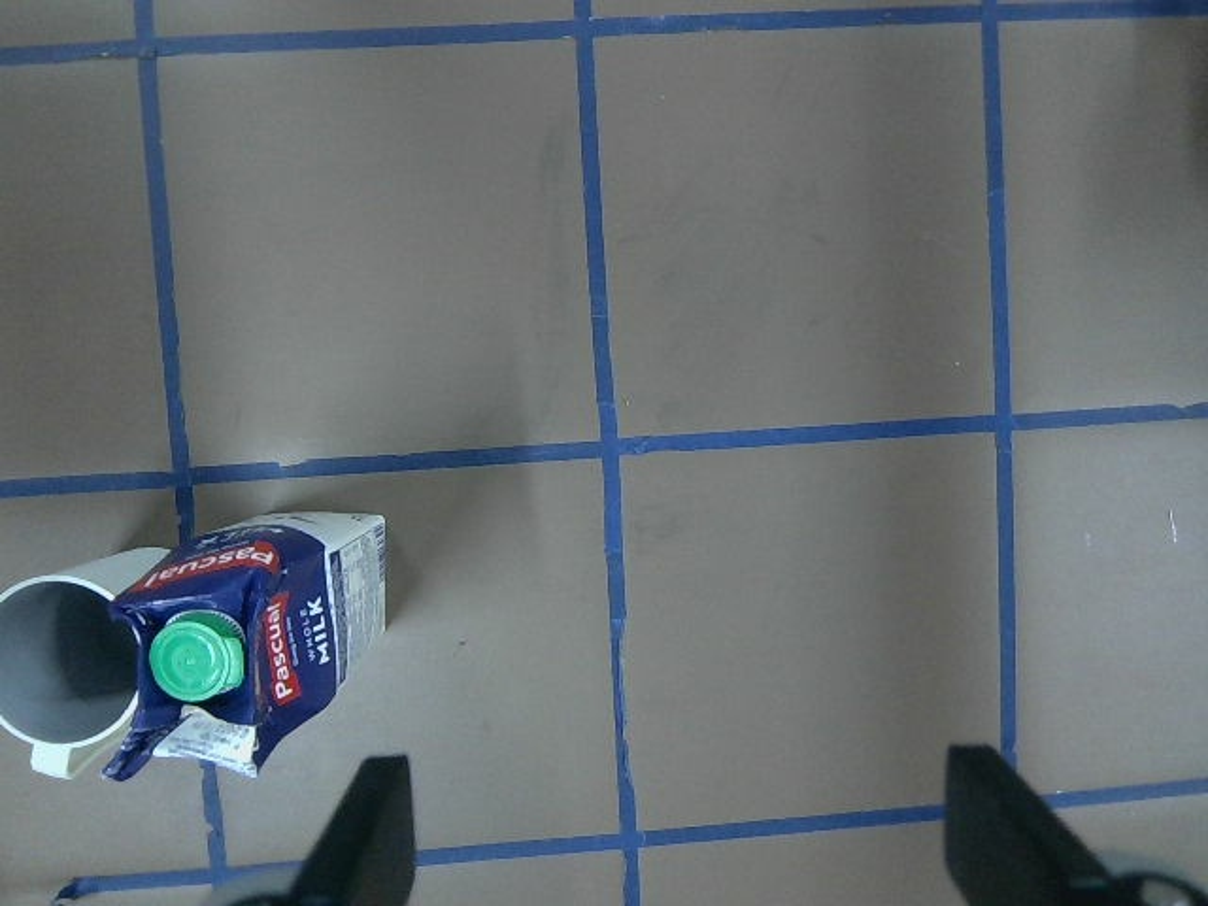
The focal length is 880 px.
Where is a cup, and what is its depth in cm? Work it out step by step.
Position in the image: (68, 661)
Endpoints: (43, 772), (85, 565)
Span in the image = sqrt((85 - 43)^2 + (772 - 565)^2) = 211 px
Actual span ≈ 10.6 cm
Depth = focal length * actual span / span in the image = 880 * 10.6 / 211 = 44.2 cm
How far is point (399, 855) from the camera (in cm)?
13.7
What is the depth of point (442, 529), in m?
0.512
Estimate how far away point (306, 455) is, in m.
0.503
